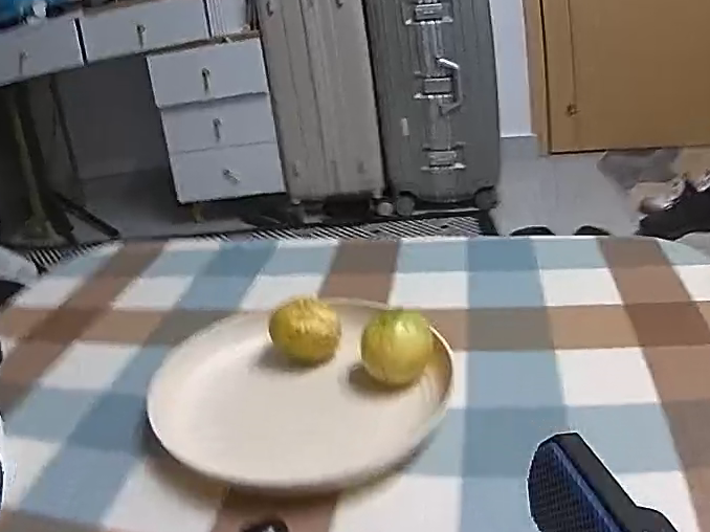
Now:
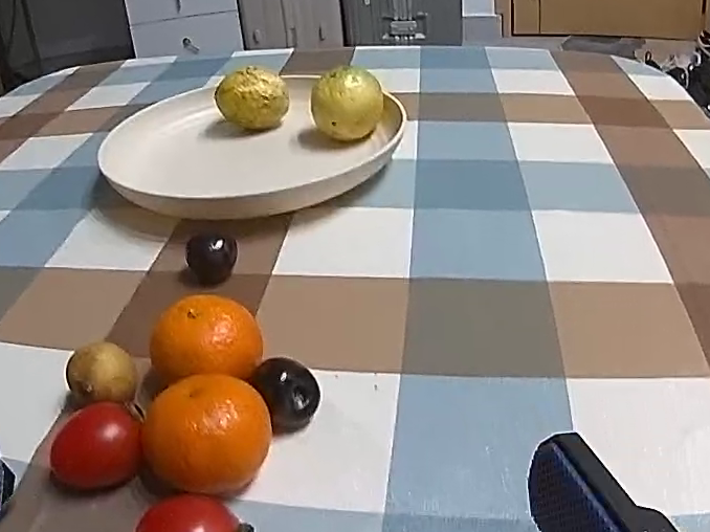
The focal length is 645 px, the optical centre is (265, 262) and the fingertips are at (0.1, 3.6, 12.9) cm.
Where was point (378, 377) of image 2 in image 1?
out of view
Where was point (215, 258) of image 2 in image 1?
out of view
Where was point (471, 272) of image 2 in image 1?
out of view
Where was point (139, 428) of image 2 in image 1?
out of view
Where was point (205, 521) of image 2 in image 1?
out of view
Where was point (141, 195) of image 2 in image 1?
[195, 464]
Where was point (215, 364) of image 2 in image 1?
out of view
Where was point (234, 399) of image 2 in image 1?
out of view
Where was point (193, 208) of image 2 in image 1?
[246, 484]
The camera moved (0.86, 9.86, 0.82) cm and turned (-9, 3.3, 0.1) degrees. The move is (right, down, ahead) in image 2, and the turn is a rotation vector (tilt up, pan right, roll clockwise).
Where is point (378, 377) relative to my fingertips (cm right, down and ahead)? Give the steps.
Same point in image 1: out of view, so can't triangulate
Depth by eye ≈ 25.4 cm
Right of the camera = (x - centre x) · depth / focal length = (378 - 265) · 25.4 / 645 = 4.4 cm
Down from the camera = (y - centre y) · depth / focal length = (377 - 262) · 25.4 / 645 = 4.5 cm
From the fingertips = (right, down, depth) - fingertips = (4.4, 4.5, 25.4) - (0.1, 3.6, 12.9) = (4.3, 0.9, 12.5) cm
If I closed now, would that point be between the fingertips? no
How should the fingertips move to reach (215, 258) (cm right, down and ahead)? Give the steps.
Same point in image 1: out of view, so can't triangulate
Depth by eye ≈ 31.8 cm
Right of the camera = (x - centre x) · depth / focal length = (215 - 265) · 31.8 / 645 = -2.5 cm
Down from the camera = (y - centre y) · depth / focal length = (258 - 262) · 31.8 / 645 = -0.2 cm
From the fingertips = (right, down, depth) - fingertips = (-2.5, -0.2, 31.8) - (0.1, 3.6, 12.9) = (-2.6, -3.8, 18.9) cm
If I closed now, would that point be between the fingertips? no
